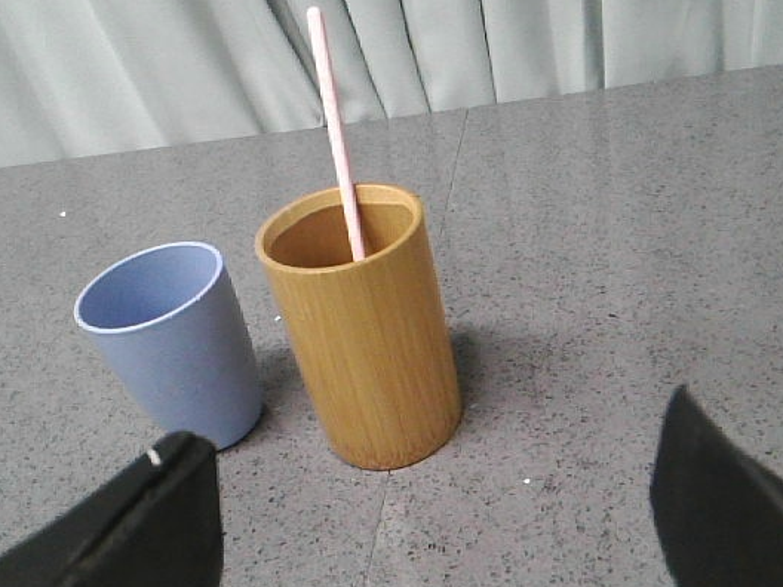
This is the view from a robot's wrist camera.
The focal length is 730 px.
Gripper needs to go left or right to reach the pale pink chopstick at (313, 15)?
Left for the pale pink chopstick at (313, 15).
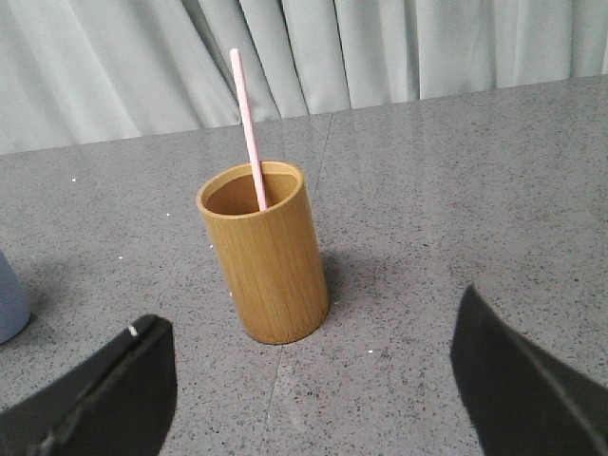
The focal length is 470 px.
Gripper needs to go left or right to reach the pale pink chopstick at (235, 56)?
Left for the pale pink chopstick at (235, 56).
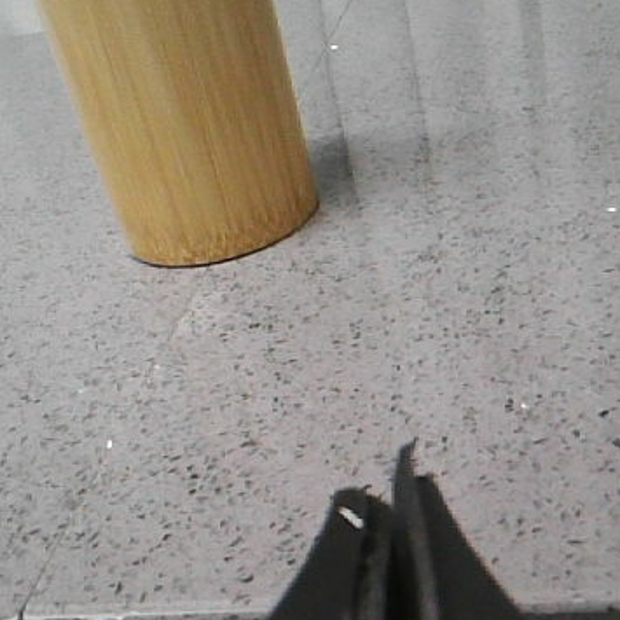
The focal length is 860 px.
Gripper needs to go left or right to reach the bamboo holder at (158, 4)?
Left for the bamboo holder at (158, 4).
